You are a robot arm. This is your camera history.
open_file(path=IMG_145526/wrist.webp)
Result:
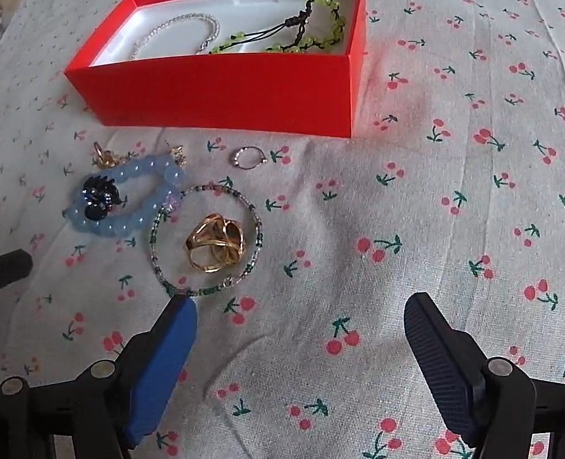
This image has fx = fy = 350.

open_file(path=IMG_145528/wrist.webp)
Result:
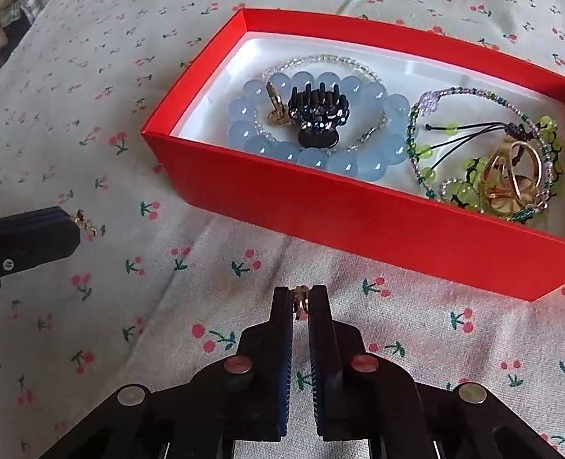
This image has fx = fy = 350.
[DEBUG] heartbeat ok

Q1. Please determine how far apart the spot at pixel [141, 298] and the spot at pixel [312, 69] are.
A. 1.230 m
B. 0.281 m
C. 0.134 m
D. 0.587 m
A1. C. 0.134 m

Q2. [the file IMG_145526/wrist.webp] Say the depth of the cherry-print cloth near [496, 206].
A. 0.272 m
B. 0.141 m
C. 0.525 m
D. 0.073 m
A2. B. 0.141 m

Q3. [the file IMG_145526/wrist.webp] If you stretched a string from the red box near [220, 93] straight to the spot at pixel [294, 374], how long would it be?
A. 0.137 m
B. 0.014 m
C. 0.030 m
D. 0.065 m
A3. A. 0.137 m

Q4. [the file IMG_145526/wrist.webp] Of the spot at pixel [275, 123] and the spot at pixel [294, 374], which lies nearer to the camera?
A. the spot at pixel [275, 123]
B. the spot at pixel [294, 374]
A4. B. the spot at pixel [294, 374]

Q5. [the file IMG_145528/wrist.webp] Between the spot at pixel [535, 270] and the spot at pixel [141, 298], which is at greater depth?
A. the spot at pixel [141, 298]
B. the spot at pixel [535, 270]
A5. A. the spot at pixel [141, 298]

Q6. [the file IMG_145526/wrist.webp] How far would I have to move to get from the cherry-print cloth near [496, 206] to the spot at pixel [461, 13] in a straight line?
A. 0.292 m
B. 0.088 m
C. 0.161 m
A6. C. 0.161 m

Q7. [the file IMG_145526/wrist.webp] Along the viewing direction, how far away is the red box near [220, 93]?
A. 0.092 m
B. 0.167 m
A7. B. 0.167 m

